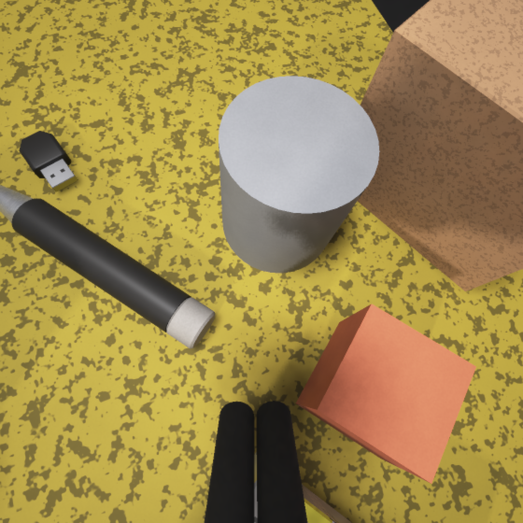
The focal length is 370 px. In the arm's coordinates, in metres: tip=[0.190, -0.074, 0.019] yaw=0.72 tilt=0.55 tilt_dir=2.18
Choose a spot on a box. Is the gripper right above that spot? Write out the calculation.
Box: at (453, 137)
Where the gripper would land: (249, 408)
Error right in the image ~ 0.068 m
Error up in the image ~ 0.092 m
Image right, in the arm's axes = (cos(yaw), sin(yaw)) = (cos(0.72), sin(0.72)) = (0.752, 0.659)
Image up, in the arm's axes = (-sin(yaw), cos(yaw)) = (-0.659, 0.752)
Move = error right * image right + error up * image up = 0.068 * (0.752, 0.659) + 0.092 * (-0.659, 0.752) = (-0.009, 0.114) m
Target = tip + move = (0.190, -0.074) + (-0.009, 0.114) = (0.181, 0.040) m
Length of the move = sqrt((-0.009)**2 + 0.114**2) = 0.114 m
Lined up (within 0.02 m)? 0.114 >= 0.02, so no
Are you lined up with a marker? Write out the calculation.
Marker: at (107, 267)
Where the gripper would land: (249, 408)
Error right in the image ~ -0.061 m
Error up in the image ~ 0.058 m
Image right, in the arm's axes = (cos(yaw), sin(yaw)) = (cos(0.72), sin(0.72)) = (0.752, 0.659)
Image up, in the arm's axes = (-sin(yaw), cos(yaw)) = (-0.659, 0.752)
Move = error right * image right + error up * image up = -0.061 * (0.752, 0.659) + 0.058 * (-0.659, 0.752) = (-0.084, 0.003) m
Target = tip + move = (0.190, -0.074) + (-0.084, 0.003) = (0.106, -0.071) m
Length of the move = sqrt((-0.084)**2 + 0.003**2) = 0.084 m
Lined up (within 0.02 m)? 0.084 >= 0.02, so no
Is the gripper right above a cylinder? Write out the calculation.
Cylinder: at (291, 169)
Where the gripper would land: (249, 408)
Error right in the image ~ 0.011 m
Error up in the image ~ 0.078 m
Image right, in the arm's axes = (cos(yaw), sin(yaw)) = (cos(0.72), sin(0.72)) = (0.752, 0.659)
Image up, in the arm's axes = (-sin(yaw), cos(yaw)) = (-0.659, 0.752)
Move = error right * image right + error up * image up = 0.011 * (0.752, 0.659) + 0.078 * (-0.659, 0.752) = (-0.043, 0.066) m
Target = tip + move = (0.190, -0.074) + (-0.043, 0.066) = (0.147, -0.008) m
Length of the move = sqrt((-0.043)**2 + 0.066**2) = 0.079 m
Lined up (within 0.02 m)? 0.079 >= 0.02, so no
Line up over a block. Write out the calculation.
Block: at (388, 389)
Where the gripper would land: (249, 408)
Error right in the image ~ 0.046 m
Error up in the image ~ 0.008 m
Image right, in the arm's axes = (cos(yaw), sin(yaw)) = (cos(0.72), sin(0.72)) = (0.752, 0.659)
Image up, in the arm's axes = (-sin(yaw), cos(yaw)) = (-0.659, 0.752)
Move = error right * image right + error up * image up = 0.046 * (0.752, 0.659) + 0.008 * (-0.659, 0.752) = (0.029, 0.036) m
Target = tip + move = (0.190, -0.074) + (0.029, 0.036) = (0.219, -0.038) m
Length of the move = sqrt(0.029**2 + 0.036**2) = 0.046 m
Lined up already (within 0.02 m)? 0.046 >= 0.02, so no
